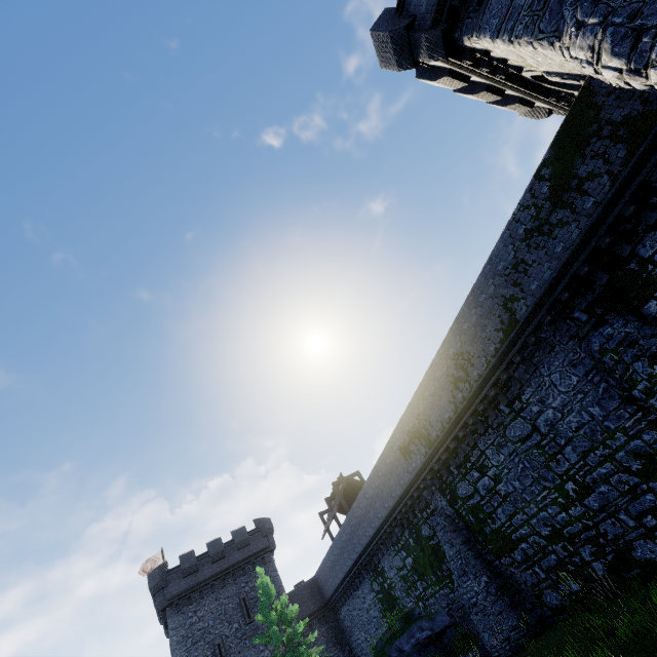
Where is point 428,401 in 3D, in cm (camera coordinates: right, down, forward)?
(527, 386, 1730)

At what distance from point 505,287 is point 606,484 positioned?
7.69m

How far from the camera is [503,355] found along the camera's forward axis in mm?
13477

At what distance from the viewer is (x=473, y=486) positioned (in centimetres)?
1627

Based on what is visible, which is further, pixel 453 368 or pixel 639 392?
pixel 453 368

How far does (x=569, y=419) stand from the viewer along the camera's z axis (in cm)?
1217

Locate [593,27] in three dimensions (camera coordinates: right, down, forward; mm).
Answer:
(5882, -6678, 7281)

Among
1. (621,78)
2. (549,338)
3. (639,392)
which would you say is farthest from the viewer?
(549,338)

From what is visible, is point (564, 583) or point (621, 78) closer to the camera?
point (621, 78)

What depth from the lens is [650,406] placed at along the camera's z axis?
30.9ft

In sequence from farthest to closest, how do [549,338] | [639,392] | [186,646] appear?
[186,646] > [549,338] > [639,392]

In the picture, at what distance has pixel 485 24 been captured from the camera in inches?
380

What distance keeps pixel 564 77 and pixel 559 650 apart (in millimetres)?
18744

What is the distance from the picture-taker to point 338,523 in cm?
3020

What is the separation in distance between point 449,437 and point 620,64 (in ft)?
48.4

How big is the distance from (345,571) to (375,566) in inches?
197

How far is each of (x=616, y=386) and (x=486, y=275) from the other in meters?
5.76

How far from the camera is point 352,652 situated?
30.8 m

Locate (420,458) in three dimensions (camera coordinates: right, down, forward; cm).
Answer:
(516, 729, 1845)

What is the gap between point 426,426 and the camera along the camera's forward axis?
58.0 ft

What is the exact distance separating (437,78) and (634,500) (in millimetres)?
16901

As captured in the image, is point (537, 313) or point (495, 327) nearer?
point (537, 313)

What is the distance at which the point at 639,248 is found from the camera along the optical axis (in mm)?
9859
